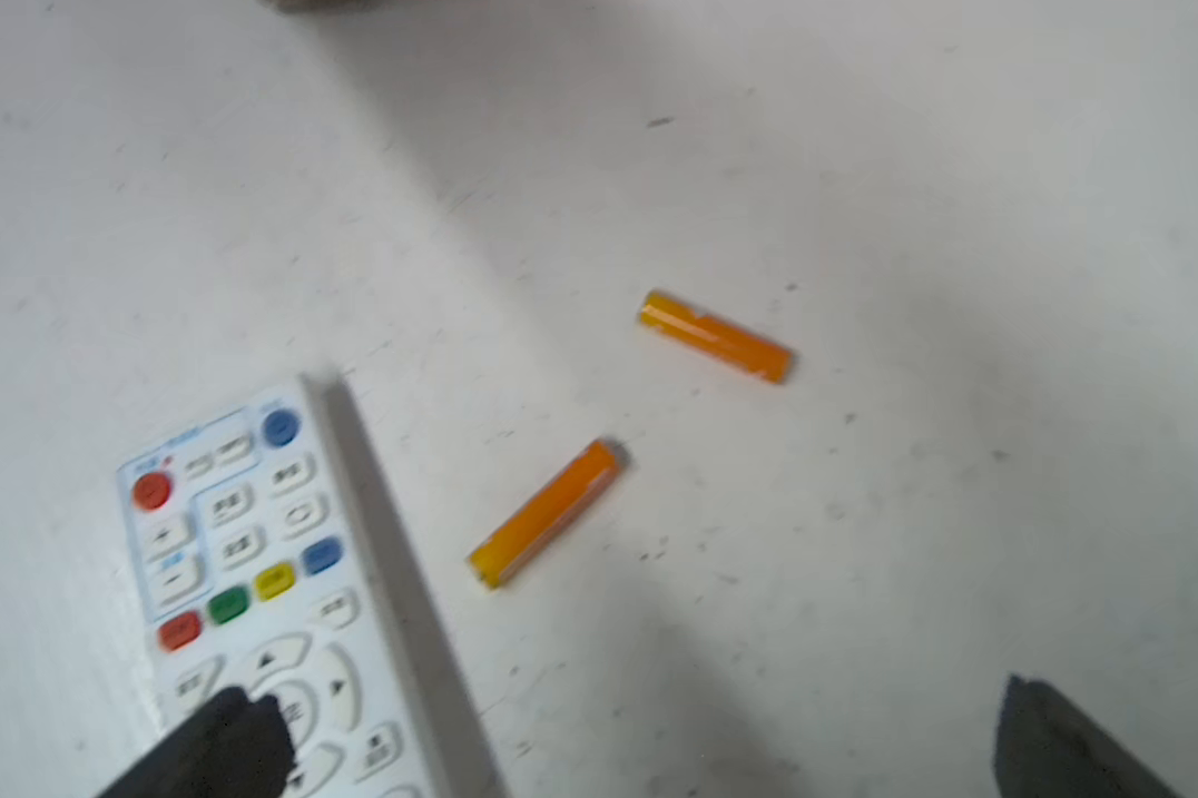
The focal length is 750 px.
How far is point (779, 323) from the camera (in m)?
0.22
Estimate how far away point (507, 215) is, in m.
0.23
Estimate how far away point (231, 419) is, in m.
0.19
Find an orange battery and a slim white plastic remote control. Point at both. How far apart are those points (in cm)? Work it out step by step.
Orange battery: pixel (526, 533), depth: about 18.7 cm
Slim white plastic remote control: pixel (266, 607), depth: about 17.0 cm
Difference in the image plane: about 5.7 cm
Depth difference = 18.7 - 17.0 = 1.7 cm
Distance = sqrt(difference in the image plane^2 + depth difference^2) = sqrt(5.7^2 + 1.7^2) = 5.9 cm
